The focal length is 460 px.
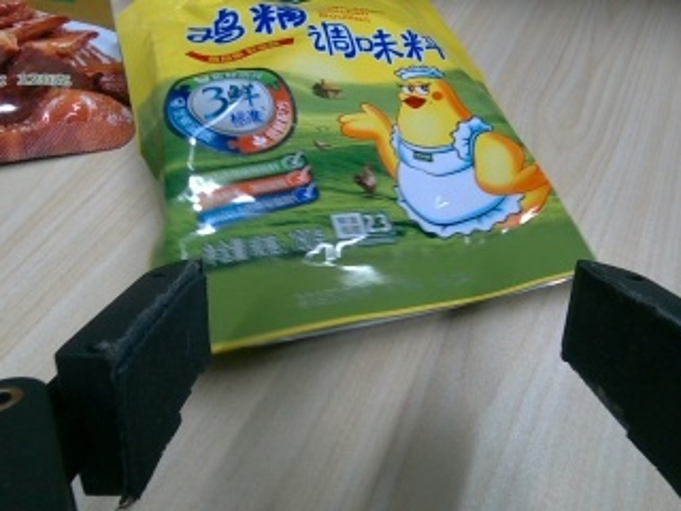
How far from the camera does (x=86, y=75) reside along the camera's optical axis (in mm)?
184

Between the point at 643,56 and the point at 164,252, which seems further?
the point at 643,56

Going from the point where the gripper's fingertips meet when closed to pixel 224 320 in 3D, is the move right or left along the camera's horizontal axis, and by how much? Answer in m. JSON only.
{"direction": "left", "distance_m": 0.043}

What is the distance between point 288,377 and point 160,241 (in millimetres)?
59

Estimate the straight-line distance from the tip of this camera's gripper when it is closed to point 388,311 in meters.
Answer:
0.023

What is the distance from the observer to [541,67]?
0.217 metres

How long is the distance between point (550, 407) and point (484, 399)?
19 mm

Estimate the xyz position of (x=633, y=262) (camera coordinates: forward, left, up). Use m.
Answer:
(0.159, -0.102, -0.003)

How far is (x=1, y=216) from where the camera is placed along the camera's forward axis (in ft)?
0.493

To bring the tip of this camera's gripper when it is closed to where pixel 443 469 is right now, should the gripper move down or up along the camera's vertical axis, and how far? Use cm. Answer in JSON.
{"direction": "down", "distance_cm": 4.8}

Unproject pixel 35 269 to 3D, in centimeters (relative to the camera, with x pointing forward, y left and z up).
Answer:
(14.1, 9.3, -0.4)

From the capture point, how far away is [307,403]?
12.5 centimetres

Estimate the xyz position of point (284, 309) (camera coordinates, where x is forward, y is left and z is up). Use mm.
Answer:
(131, 16, -15)

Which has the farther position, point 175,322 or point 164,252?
point 164,252

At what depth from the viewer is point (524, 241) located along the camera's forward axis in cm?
14.9

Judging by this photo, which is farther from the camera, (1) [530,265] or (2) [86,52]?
(2) [86,52]

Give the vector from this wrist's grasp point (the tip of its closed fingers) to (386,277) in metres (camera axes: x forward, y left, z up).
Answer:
(0.024, -0.002, 0.001)

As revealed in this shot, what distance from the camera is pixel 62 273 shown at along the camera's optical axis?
14.1 centimetres

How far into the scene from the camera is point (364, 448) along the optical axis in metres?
0.120

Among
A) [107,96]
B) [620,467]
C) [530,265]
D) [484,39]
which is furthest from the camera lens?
[484,39]

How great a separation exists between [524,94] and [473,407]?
0.476 feet

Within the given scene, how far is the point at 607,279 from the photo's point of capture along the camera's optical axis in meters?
0.083

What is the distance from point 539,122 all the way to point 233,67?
128 mm

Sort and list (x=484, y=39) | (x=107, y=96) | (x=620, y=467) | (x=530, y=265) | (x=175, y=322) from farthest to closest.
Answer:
(x=484, y=39) → (x=107, y=96) → (x=530, y=265) → (x=620, y=467) → (x=175, y=322)

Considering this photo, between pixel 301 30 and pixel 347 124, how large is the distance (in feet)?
0.176

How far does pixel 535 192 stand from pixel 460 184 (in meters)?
0.026

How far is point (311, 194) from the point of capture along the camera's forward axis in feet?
0.487
